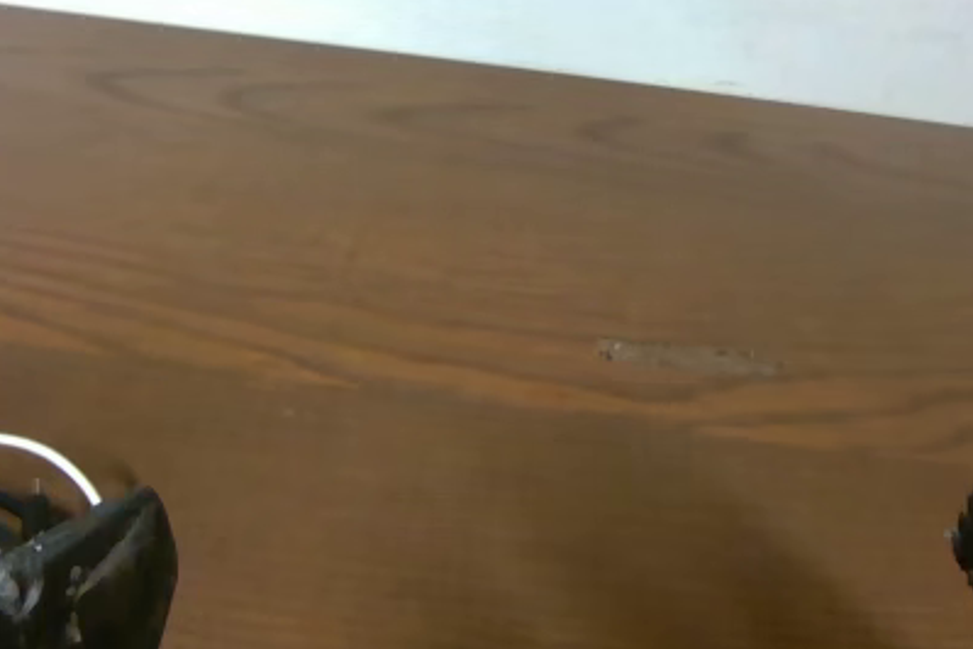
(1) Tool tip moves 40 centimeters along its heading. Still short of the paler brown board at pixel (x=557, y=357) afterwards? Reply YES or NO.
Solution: NO.
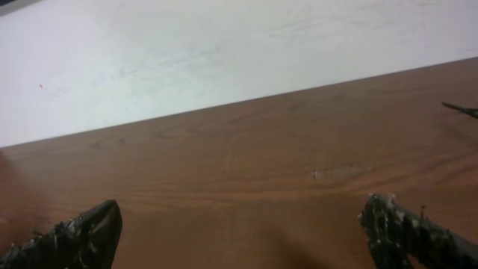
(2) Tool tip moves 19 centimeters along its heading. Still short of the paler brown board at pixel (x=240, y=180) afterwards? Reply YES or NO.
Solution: YES.
